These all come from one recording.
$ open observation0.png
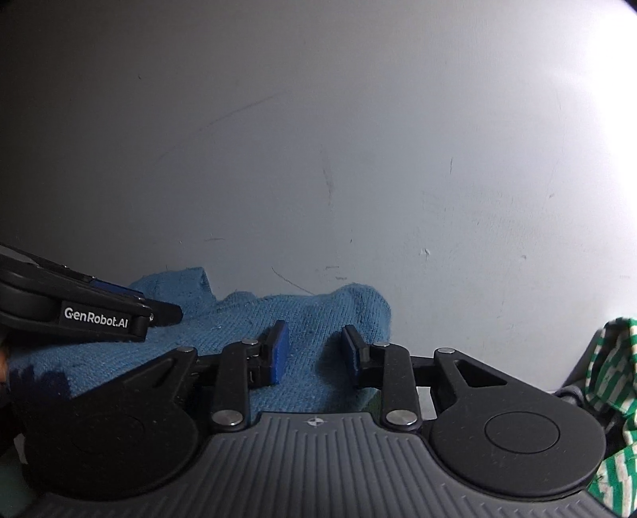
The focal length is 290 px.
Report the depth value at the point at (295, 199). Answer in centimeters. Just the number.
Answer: 25.8
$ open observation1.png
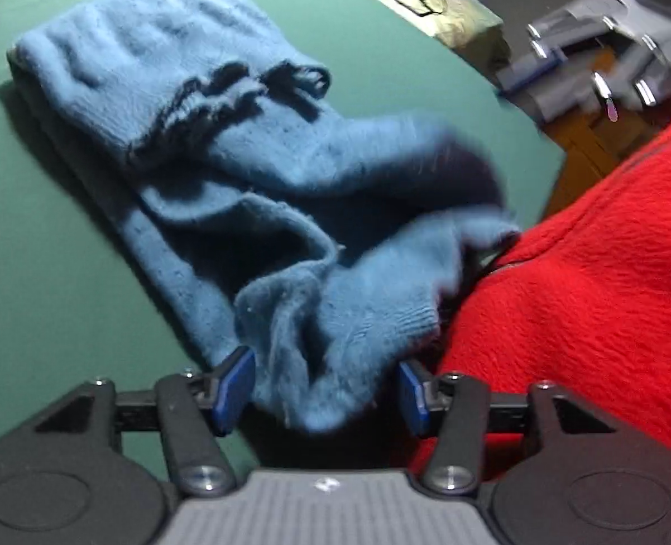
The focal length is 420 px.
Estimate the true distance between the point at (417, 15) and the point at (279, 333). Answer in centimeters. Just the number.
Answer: 91.0
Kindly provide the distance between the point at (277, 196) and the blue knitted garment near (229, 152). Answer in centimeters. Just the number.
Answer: 3.5
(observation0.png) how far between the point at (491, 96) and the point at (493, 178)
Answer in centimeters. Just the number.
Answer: 7.3
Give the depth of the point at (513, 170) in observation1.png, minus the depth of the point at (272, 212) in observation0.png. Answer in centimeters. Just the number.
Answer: 12.2
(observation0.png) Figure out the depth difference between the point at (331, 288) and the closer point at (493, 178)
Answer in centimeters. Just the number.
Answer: 6.1
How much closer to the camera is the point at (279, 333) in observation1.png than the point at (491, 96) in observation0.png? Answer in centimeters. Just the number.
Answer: 3.4
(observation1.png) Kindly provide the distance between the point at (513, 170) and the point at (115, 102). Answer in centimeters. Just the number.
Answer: 36.2
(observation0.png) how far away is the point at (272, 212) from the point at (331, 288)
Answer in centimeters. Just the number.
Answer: 8.9
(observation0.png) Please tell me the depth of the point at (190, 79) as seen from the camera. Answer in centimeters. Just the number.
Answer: 23.8
